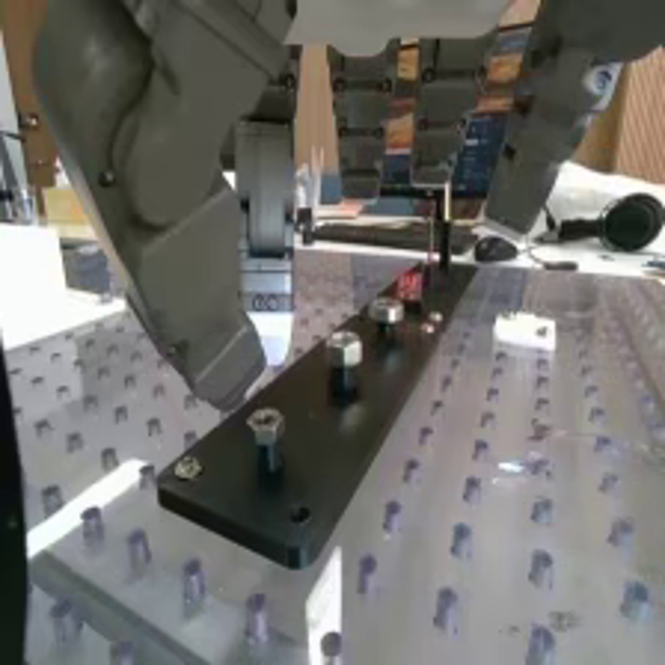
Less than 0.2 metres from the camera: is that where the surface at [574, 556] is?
Yes
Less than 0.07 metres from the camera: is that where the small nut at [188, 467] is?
No
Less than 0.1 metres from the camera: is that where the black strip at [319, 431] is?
No
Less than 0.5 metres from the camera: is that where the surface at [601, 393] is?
Yes
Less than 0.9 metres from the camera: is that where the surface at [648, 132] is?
No
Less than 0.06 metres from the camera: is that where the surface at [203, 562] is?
No
